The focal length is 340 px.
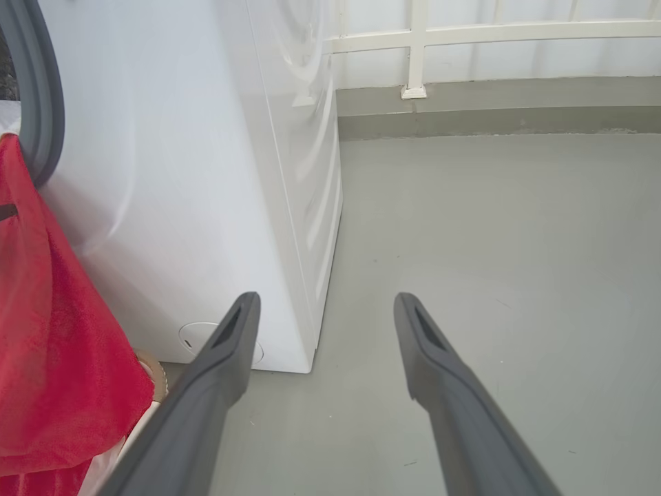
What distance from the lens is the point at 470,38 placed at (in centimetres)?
96.2

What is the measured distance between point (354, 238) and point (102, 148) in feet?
1.584

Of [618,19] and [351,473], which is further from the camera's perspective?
[618,19]

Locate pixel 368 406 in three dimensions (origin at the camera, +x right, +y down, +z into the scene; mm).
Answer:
(50, 206, 429)

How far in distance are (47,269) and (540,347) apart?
58.7 centimetres

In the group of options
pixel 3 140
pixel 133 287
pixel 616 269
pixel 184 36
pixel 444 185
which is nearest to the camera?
pixel 184 36

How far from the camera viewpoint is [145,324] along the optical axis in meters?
0.403

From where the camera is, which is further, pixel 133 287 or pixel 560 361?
pixel 560 361

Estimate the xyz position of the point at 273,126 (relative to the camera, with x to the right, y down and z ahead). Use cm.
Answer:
(-4.6, -9.6, 27.6)

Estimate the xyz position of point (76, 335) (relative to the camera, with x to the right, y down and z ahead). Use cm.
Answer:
(-24.1, 8.2, 30.3)

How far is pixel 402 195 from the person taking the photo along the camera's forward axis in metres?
0.790

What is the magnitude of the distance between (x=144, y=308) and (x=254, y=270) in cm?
16.6

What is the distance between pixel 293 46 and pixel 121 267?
10.94 inches

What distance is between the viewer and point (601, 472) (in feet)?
1.148

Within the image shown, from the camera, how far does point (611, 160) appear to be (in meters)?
0.823

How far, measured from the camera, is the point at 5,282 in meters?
0.278

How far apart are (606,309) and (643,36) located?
0.818m

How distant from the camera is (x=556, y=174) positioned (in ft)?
2.618

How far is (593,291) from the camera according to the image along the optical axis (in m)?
0.538

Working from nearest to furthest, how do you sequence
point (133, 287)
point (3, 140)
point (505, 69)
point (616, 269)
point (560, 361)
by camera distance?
point (3, 140)
point (133, 287)
point (560, 361)
point (616, 269)
point (505, 69)

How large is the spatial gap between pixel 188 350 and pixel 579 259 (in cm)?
64.6

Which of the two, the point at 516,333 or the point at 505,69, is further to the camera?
the point at 505,69

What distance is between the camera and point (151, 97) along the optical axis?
0.224 metres
